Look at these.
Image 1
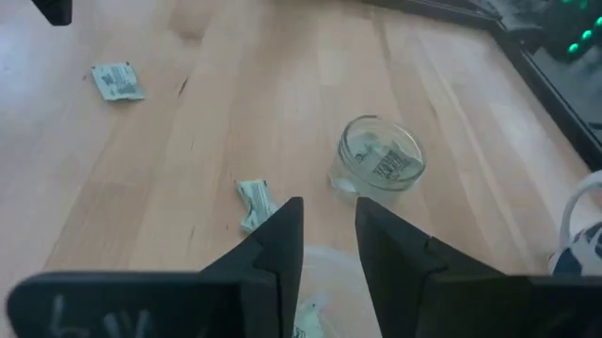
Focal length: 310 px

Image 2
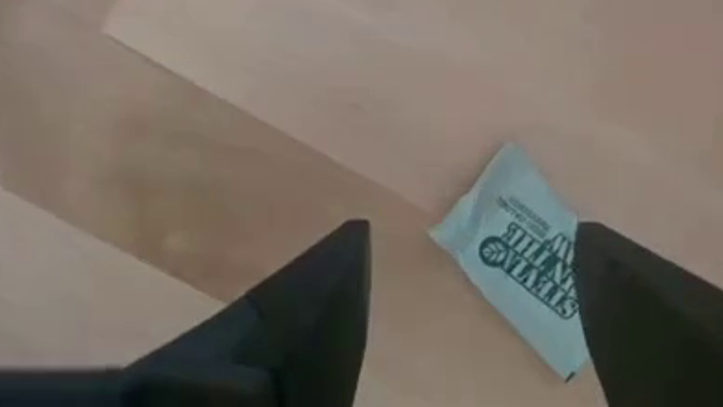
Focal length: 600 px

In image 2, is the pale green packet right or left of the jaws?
Right
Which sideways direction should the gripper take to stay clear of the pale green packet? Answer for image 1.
Right
